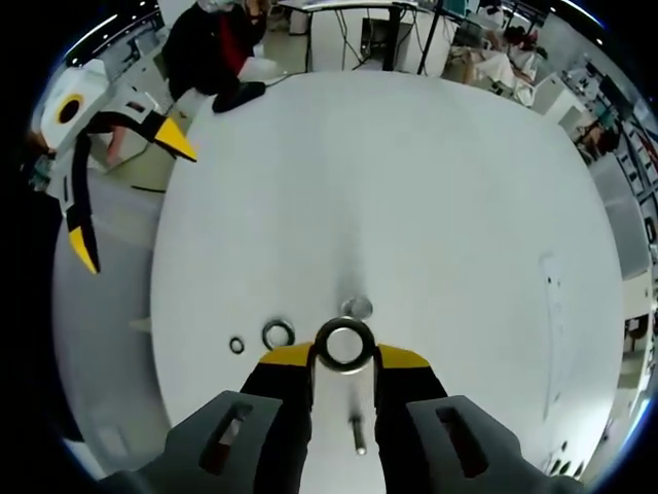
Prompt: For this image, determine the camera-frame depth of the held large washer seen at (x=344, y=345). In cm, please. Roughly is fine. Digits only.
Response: 20

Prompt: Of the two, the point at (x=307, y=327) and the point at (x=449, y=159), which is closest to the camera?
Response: point at (x=307, y=327)

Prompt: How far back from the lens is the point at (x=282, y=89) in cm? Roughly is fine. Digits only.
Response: 33

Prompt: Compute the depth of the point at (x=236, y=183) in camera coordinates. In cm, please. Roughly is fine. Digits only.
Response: 26

